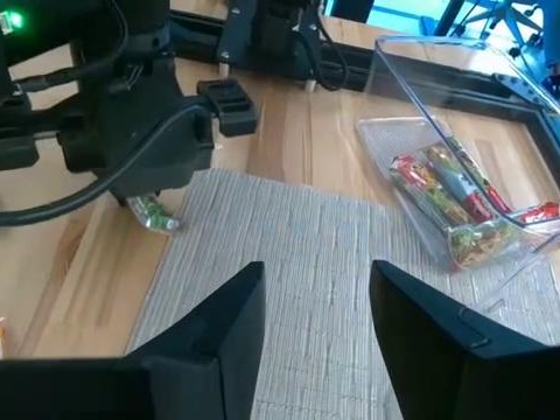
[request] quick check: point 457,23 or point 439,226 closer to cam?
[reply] point 439,226
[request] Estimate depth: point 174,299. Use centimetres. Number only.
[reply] 28.1
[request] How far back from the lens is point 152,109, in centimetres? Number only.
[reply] 21.4
